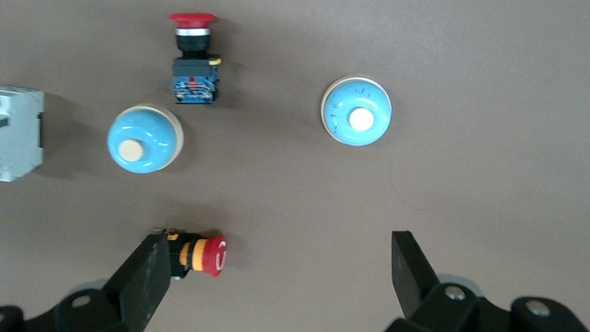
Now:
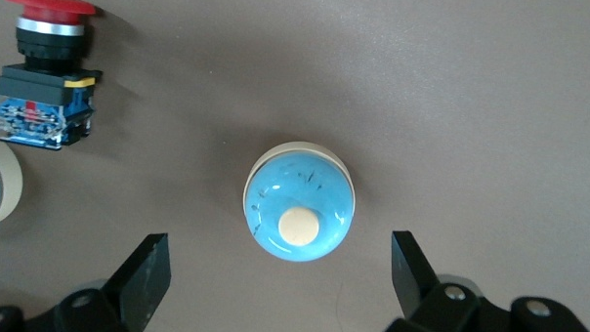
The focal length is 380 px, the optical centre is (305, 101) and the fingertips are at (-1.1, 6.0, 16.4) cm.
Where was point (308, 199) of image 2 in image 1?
[363, 104]
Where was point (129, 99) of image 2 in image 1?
[239, 69]
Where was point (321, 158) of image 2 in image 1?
[367, 81]
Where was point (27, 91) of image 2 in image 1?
[189, 71]
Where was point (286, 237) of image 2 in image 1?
[355, 127]
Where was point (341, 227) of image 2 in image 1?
[386, 118]
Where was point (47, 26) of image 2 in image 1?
[191, 31]
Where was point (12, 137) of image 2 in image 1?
[183, 100]
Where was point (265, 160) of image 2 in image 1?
[331, 89]
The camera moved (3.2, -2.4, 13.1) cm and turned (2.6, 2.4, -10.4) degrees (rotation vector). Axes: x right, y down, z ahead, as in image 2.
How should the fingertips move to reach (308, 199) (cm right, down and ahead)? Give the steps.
Match in image 1: (363, 104)
Lens distortion: small
Without the rotation = (363, 104) rotated by (-2.6, -2.4, 10.4) degrees = (344, 130)
Disparity in y = 130 - 199 = -69 px
Pixels from centre = 130 - 101 = 29 px
Depth = (focal length * move down - pixels from centre * move ahead) / disparity = (380 * (-2.4) - 29 * 13.1) / (-69) = (-912 - 379.9) / (-69) = -1291.9 / (-69) = 18.7 cm
Right of the camera = (x - centre x) * depth / focal length = (308 - 305) * 18.7 / 380 = 0.1 cm
Down from the camera = (y - centre y) * depth / focal length = (199 - 101) * 18.7 / 380 = 4.8 cm
Offset = (right, down, depth) - fingertips = (0.1, 4.8, 18.7) - (-1.1, 6.0, 16.4) = (1.2, -1.2, 2.3) cm
If I closed now, would that point be between the fingertips? no
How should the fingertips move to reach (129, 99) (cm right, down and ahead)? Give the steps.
Match in image 1: (239, 69)
Lens distortion: small
Without the rotation = (239, 69) rotated by (-2.6, -2.4, 10.4) degrees = (228, 73)
Disparity in x = 228 - 129 = 99 px
Pixels from centre = 228 - 305 = -77 px
Depth = (focal length * move right - pixels from centre * move ahead) / disparity = (380 * 3.2 - (-77) * 13.1) / 99 = (1216 - (-1008.7)) / 99 = 2224.7 / 99 = 22.5 cm
Right of the camera = (x - centre x) * depth / focal length = (129 - 305) * 22.5 / 380 = -10.4 cm
Down from the camera = (y - centre y) * depth / focal length = (99 - 101) * 22.5 / 380 = -0.1 cm
Offset = (right, down, depth) - fingertips = (-10.4, -0.1, 22.5) - (-1.1, 6.0, 16.4) = (-9.3, -6.1, 6.1) cm
If I closed now, would that point be between the fingertips? no
